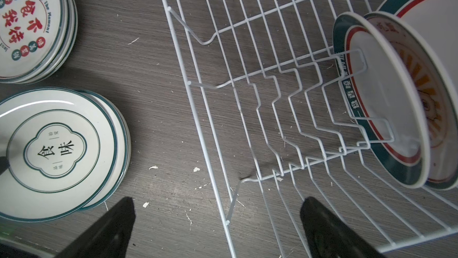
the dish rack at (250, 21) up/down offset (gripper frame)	Up by 2.9 inches.
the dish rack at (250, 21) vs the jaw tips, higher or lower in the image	Higher.
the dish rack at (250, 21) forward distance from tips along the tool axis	10.4 inches.
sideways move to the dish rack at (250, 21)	Right by 1.9 inches.
